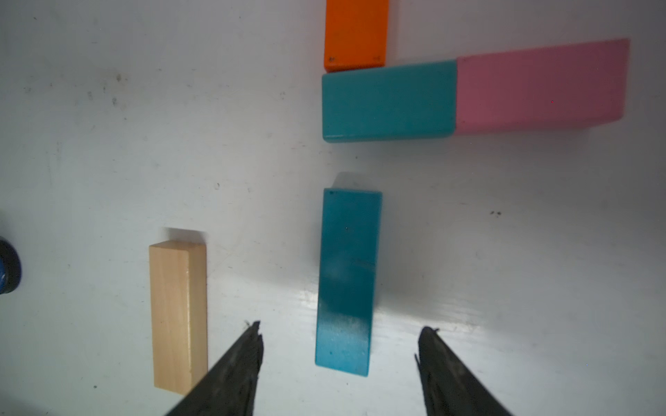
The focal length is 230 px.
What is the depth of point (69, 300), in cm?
17.3
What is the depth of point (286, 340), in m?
0.143
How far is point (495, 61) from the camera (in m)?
0.097
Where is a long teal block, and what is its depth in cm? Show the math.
Pixel: (345, 270)
Edges: (339, 370), (353, 190)
Span in pixels = sqrt((353 - 339)^2 + (370 - 190)^2) = 181 px
Actual span ≈ 8.9 cm
Depth = focal length * actual span / span in pixels = 230 * 8.9 / 181 = 11.3 cm
